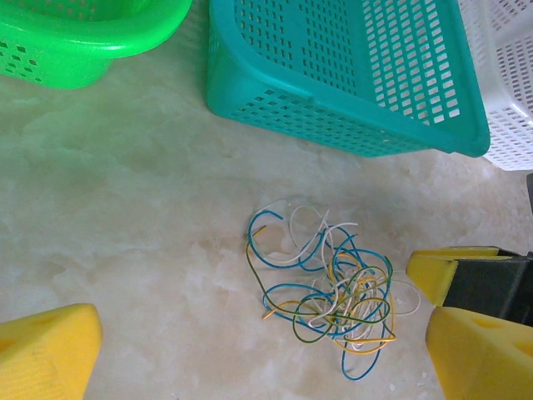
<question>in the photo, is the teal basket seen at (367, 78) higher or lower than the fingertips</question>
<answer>higher</answer>
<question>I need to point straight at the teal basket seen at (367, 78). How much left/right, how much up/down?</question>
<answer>right: 12.1 cm, up: 3.5 cm</answer>
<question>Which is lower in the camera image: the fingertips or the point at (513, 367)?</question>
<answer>the point at (513, 367)</answer>
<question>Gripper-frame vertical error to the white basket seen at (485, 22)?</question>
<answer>up: 9.3 cm</answer>
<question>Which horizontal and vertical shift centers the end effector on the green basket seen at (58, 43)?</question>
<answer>left: 8.3 cm, up: 7.2 cm</answer>
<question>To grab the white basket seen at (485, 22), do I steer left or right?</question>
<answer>right</answer>
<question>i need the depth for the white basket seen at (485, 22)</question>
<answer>34.8 cm</answer>
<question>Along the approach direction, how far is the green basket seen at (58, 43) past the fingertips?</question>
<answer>7.7 cm</answer>
